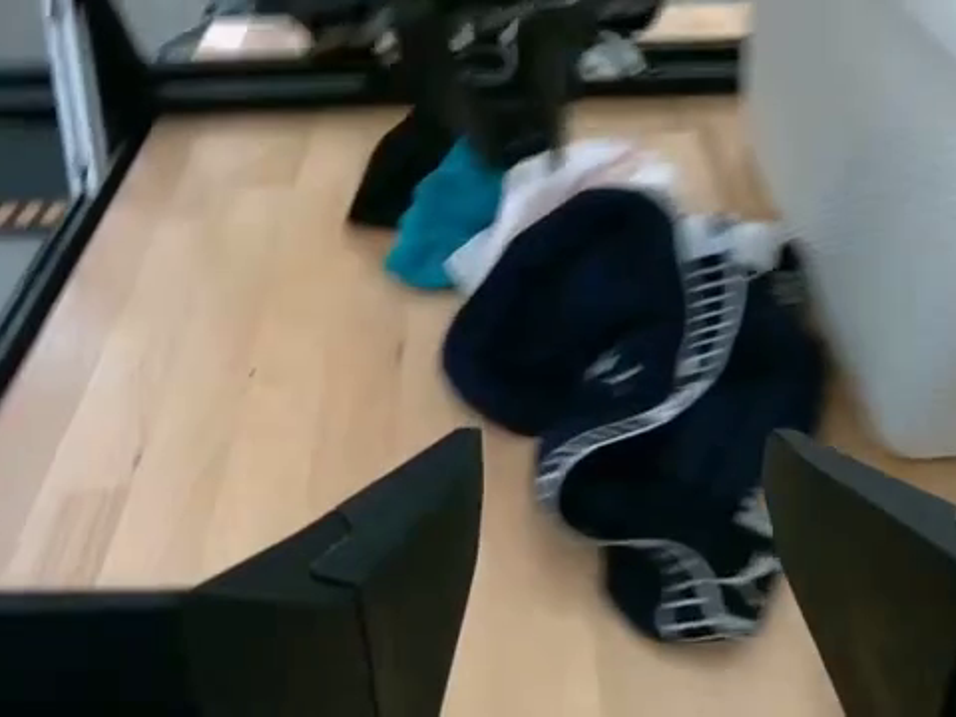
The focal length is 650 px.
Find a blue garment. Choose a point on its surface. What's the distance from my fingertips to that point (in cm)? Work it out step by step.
Where the fingertips would meet: at (625, 467), depth ≈ 10.9 cm
Blue garment: at (453, 210), depth ≈ 45.7 cm
Forward = object depth - fingertip depth = 45.7 - 10.9 = 34.8 cm
Right of the fingertips ≈ -8.8 cm
Down from the fingertips ≈ -12.3 cm
Distance = sqrt(forward^2 + right^2 + down^2) = sqrt(34.8^2 + (-8.8)^2 + (-12.3)^2) = 37.9 cm
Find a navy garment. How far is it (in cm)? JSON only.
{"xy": [630, 351], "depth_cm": 35.7}
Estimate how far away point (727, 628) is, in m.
0.290
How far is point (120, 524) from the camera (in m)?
0.340
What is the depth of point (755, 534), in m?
0.320
